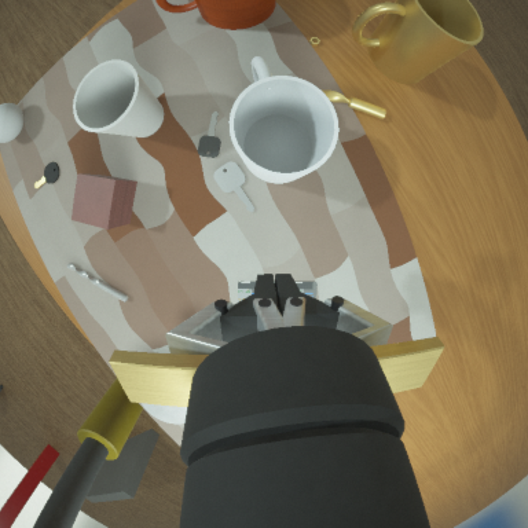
how much left or right till im lined up with the mug at (418, 36)
Give it in cm.
Answer:
13.2 cm right
Find which of the cup at (112, 101) and the key at (211, 140) is closer to the robot's fingertips.
Answer:
The key
remaining TCP advance to the mug at (418, 36) (cm)?
Answer:
11.1 cm
In this wrist-cam shot, is the block at (103, 201) on the left or the right side of the fingers?
Answer:
Left
What translation of the gripper, in its own frame, lands the fingertips on the key at (233, 182) (cm)?
Answer:
2.6 cm left; 1.7 cm up; 17.0 cm forward
From the wrist camera's point of view, how high or low is the block at (103, 201) relative to the gripper's aim (cm)?
Answer:
1.3 cm up
teleop check: sideways distance from claw to the drill bit at (356, 103) (cm)?
Answer:
9.9 cm right
